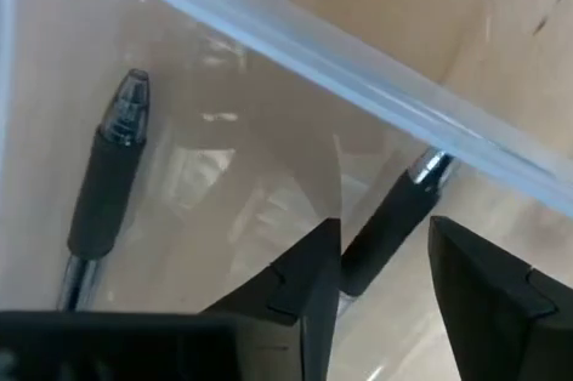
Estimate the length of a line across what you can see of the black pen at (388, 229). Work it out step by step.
Actual size ≈ 1.1 cm
Endpoints: (371, 217), (403, 240)
Size in pixels = √((403 - 371)² + (240 - 217)²) = 39 px
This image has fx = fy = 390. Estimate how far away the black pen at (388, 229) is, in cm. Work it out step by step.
Depth = focal length × actual size / size in pixels = 390 × 1.1 / 39 = 11.0 cm
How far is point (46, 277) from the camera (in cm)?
12.8
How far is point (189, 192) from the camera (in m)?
0.11
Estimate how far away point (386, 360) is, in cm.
15.7
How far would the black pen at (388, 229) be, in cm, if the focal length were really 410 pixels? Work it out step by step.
Depth = focal length × actual size / size in pixels = 410 × 1.1 / 39 = 11.6 cm
